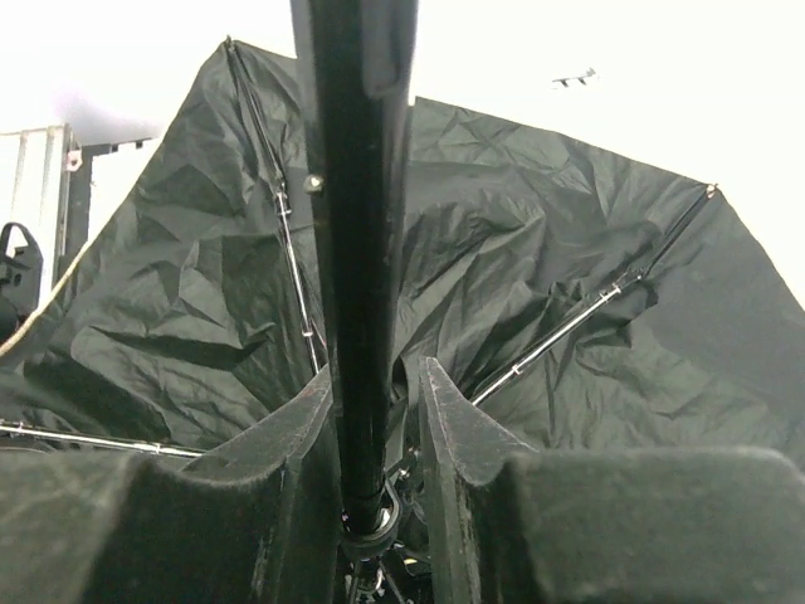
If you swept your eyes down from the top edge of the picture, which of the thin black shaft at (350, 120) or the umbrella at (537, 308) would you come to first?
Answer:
the thin black shaft
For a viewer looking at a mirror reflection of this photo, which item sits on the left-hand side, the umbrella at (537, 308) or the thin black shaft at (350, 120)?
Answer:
the umbrella
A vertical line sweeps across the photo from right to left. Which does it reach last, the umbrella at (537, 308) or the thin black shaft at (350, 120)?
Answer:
the thin black shaft
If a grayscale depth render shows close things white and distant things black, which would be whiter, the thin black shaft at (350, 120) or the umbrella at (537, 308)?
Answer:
the thin black shaft
